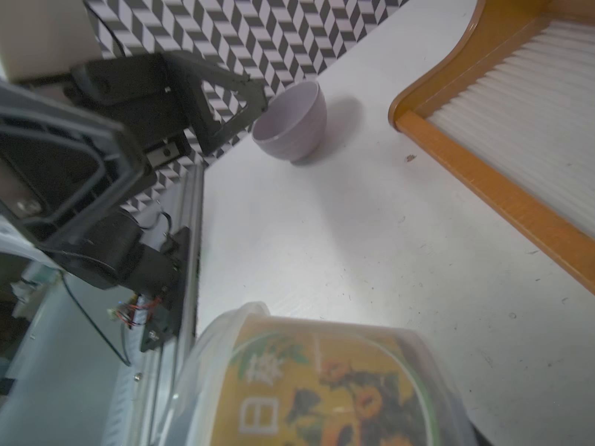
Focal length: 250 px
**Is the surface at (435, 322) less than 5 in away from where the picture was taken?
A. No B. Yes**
A

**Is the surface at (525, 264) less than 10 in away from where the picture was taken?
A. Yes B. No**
A

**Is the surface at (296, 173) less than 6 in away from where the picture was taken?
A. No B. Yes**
A

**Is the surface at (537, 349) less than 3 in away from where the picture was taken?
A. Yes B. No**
B

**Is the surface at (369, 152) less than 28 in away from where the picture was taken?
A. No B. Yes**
B

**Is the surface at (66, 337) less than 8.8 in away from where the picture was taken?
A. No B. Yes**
A

